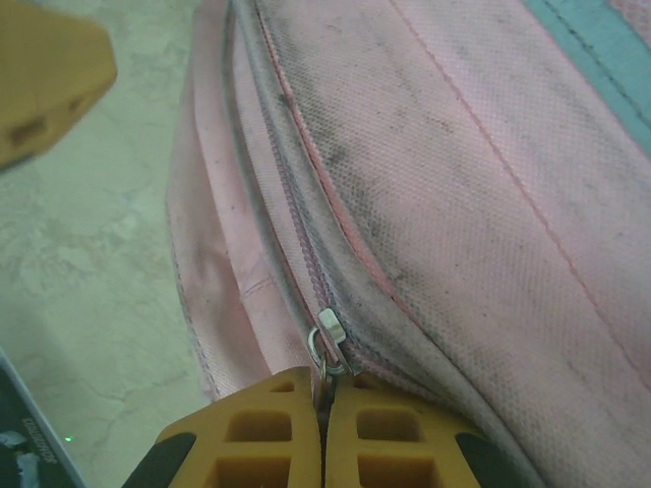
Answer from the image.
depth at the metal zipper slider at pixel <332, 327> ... 8.0 cm
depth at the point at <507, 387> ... 7.0 cm
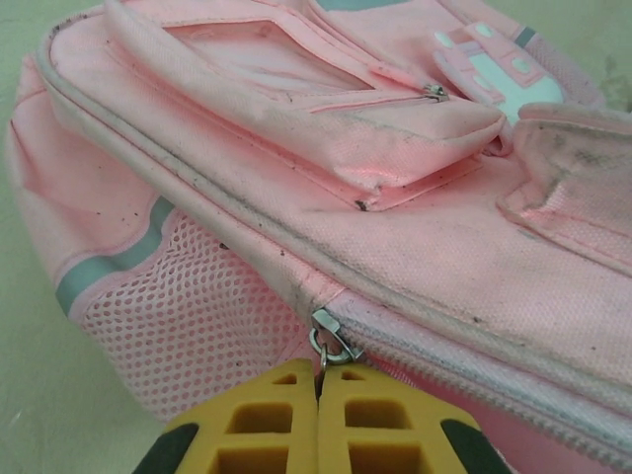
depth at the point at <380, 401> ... 7.2 cm
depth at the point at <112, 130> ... 12.2 cm
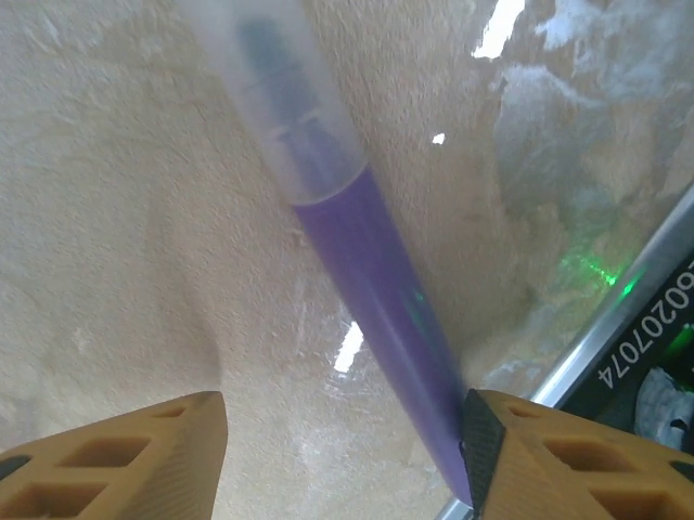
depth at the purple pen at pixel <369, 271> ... 8.4 cm
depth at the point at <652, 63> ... 7.3 cm
